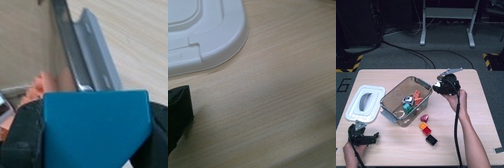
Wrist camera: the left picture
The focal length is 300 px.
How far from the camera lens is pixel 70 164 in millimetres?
86

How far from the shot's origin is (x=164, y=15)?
400mm

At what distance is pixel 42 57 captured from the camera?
0.297 meters

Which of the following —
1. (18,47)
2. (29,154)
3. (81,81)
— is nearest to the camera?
(29,154)

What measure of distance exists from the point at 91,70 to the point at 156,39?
18.5 centimetres

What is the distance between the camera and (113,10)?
1.332ft

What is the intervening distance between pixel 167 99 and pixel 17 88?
6.40 inches

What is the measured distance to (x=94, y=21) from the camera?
0.759 feet

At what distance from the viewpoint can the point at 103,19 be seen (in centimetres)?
39.5

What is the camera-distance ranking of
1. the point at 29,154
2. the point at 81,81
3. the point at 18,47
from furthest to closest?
the point at 18,47
the point at 81,81
the point at 29,154

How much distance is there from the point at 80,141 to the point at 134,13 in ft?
1.117

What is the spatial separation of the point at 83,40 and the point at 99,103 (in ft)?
0.489

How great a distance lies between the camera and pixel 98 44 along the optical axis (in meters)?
0.216

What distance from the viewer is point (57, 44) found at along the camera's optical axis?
8.83 inches

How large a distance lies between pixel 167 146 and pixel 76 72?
0.107m

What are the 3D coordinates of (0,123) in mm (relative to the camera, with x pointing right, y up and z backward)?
(-78, -37, -274)

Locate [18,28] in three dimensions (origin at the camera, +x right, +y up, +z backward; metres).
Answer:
(-0.060, 0.051, -0.275)

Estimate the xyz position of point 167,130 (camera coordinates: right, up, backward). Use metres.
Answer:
(0.023, -0.013, -0.083)

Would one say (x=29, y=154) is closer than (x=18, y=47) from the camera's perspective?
Yes

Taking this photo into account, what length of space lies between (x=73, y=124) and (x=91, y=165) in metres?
0.013

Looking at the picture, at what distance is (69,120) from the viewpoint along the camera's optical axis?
0.292ft

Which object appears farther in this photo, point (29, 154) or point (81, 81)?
point (81, 81)
